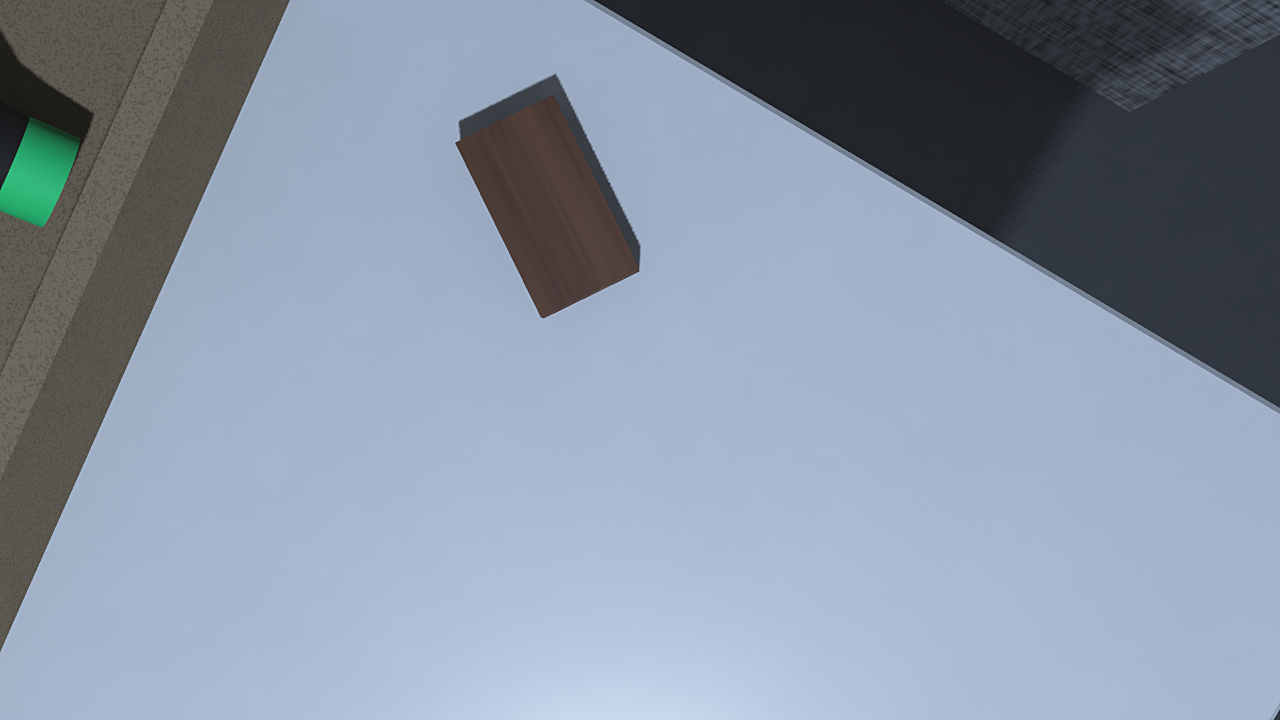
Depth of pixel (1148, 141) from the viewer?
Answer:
59.2 in
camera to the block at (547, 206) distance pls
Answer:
22.0 in
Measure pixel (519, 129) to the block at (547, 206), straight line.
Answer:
1.0 in
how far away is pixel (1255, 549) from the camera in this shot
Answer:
22.7 in
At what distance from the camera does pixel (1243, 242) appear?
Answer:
59.2 in
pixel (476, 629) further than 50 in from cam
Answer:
No
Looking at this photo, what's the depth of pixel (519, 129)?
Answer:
22.0 in
